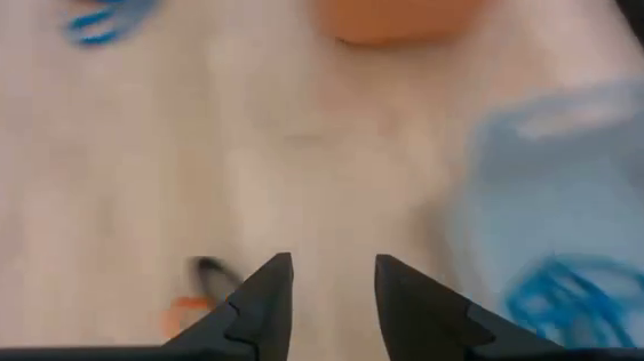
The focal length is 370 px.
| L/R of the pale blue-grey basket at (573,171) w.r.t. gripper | right |
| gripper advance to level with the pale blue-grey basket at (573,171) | 0.131 m |
